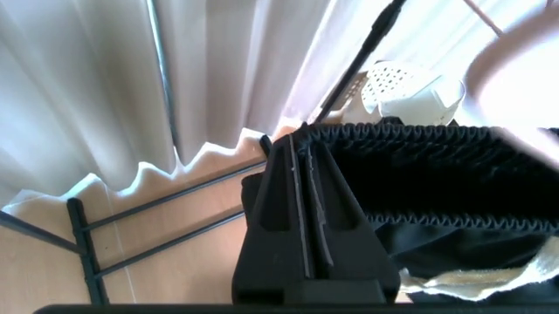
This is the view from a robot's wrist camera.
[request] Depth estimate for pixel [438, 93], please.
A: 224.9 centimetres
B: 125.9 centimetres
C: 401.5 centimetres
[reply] B: 125.9 centimetres
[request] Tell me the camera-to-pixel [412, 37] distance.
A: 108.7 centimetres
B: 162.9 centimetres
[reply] A: 108.7 centimetres
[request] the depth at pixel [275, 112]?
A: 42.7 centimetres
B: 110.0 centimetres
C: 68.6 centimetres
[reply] B: 110.0 centimetres
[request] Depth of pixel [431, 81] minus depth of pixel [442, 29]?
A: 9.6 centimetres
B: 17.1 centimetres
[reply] B: 17.1 centimetres
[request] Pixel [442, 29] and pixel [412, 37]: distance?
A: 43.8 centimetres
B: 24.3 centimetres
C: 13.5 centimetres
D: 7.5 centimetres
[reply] C: 13.5 centimetres
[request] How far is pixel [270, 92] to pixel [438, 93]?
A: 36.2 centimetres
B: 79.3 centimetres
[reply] B: 79.3 centimetres
